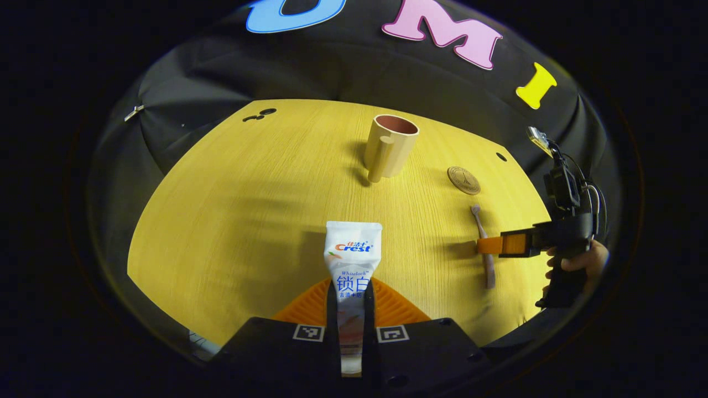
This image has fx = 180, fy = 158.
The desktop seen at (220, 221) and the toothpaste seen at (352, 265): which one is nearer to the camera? the toothpaste
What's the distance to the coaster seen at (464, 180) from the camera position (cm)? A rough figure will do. 35 centimeters
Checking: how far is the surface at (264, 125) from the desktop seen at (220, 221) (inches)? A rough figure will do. 12 inches
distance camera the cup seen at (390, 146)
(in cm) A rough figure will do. 23 centimeters
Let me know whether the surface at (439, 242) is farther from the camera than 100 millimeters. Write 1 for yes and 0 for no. 1
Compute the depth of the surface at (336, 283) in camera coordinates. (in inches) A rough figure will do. 5 inches
